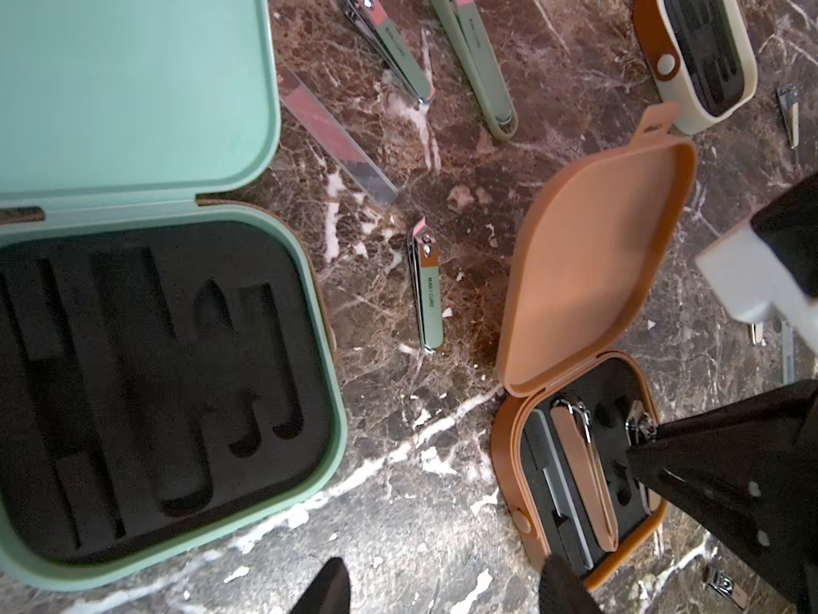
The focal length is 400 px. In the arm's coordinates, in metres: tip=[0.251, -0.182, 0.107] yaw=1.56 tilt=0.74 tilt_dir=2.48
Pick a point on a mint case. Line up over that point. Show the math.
Mint case: at (338, 423)
Where the gripper would land: (338, 492)
Error right in the picture ≈ -0.005 m
Error up in the picture ≈ 0.029 m
Picture right, in the arm's axes = (cos(yaw), sin(yaw)) = (cos(1.56), sin(1.56)) = (0.011, 1.000)
Picture up, in the arm's axes = (-sin(yaw), cos(yaw)) = (-1.000, 0.011)
Move = error right · picture right + error up · picture up = -0.005 · (0.011, 1.000) + 0.029 · (-1.000, 0.011) = (-0.029, -0.005) m
Goal = tip + move = (0.251, -0.182) + (-0.029, -0.005) = (0.222, -0.187) m
Distance to move = √((-0.029)² + (-0.005)²) = 0.029 m
Lined up before moving (within 0.02 m)? 0.029 ≥ 0.02, so no
